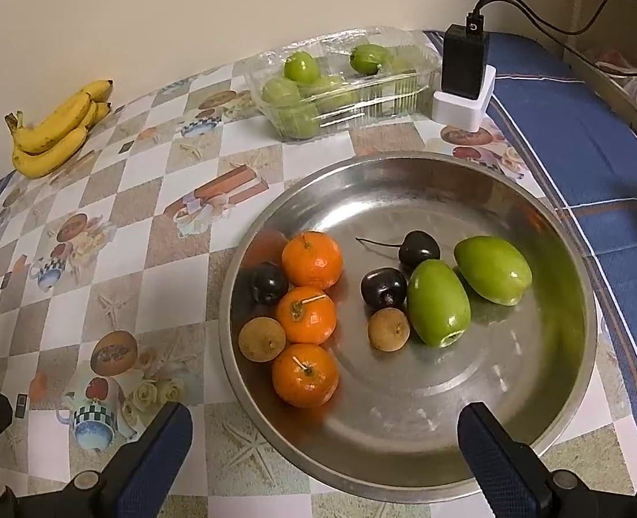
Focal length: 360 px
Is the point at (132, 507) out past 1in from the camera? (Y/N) Y.
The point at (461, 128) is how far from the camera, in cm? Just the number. 32.3
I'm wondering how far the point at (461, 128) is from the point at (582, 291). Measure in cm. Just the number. 20.9
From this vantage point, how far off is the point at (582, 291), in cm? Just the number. 17.9
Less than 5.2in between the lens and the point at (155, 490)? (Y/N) Y.
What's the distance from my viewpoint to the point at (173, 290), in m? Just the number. 0.273
